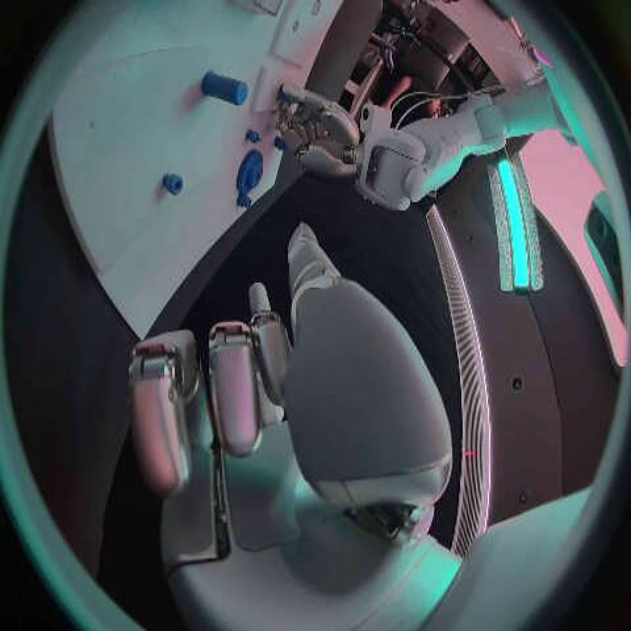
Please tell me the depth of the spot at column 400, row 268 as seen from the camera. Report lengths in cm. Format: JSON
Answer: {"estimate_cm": 127.2}
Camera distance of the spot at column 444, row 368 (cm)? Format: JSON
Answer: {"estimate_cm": 102.9}
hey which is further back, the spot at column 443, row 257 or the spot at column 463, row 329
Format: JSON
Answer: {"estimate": "spot at column 443, row 257"}
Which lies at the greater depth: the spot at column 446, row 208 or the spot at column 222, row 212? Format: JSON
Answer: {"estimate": "spot at column 446, row 208"}
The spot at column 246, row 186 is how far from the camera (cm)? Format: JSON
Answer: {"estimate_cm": 24.7}
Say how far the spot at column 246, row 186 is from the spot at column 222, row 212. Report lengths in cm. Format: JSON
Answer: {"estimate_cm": 5.2}
